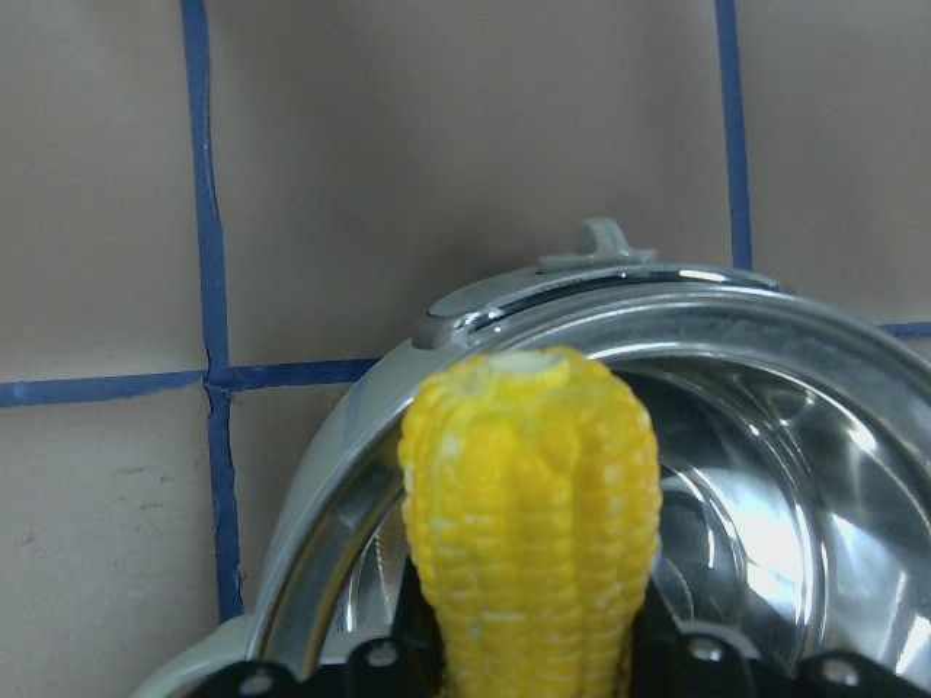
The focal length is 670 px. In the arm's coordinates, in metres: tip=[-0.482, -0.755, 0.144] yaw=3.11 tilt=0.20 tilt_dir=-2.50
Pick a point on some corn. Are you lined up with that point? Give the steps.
Corn: at (528, 447)
Spot straight below the gripper: (521, 593)
Error right in the picture ≈ -0.007 m
Error up in the picture ≈ 0.041 m
Picture right, in the arm's axes = (cos(yaw), sin(yaw)) = (cos(3.11), sin(3.11)) = (-1.000, 0.032)
Picture up, in the arm's axes = (-sin(yaw), cos(yaw)) = (-0.032, -1.000)
Move = error right × picture right + error up × picture up = -0.007 × (-1.000, 0.032) + 0.041 × (-0.032, -1.000) = (0.006, -0.041) m
New position = tip + move = (-0.482, -0.755) + (0.006, -0.041) = (-0.476, -0.796) m
Length of the move = √(0.006² + (-0.041)²) = 0.041 m
Lined up (within 0.02 m)? 0.041 ≥ 0.02, so no
